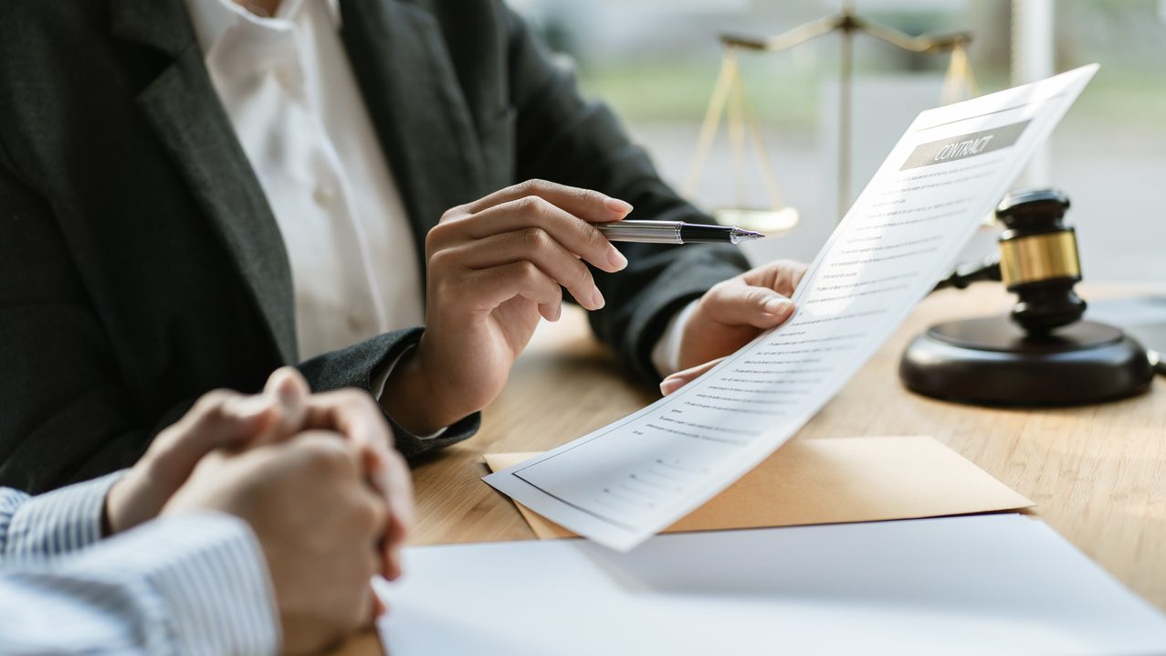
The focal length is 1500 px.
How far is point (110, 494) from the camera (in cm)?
57.7
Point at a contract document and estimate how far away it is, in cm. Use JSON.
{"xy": [816, 335], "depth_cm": 65.0}
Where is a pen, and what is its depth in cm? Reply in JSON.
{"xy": [676, 232], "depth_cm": 72.9}
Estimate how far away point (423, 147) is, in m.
1.032
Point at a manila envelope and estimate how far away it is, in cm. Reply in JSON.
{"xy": [835, 488], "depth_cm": 66.7}
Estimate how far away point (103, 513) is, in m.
0.575
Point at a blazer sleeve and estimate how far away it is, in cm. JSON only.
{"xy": [362, 378], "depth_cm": 76.1}
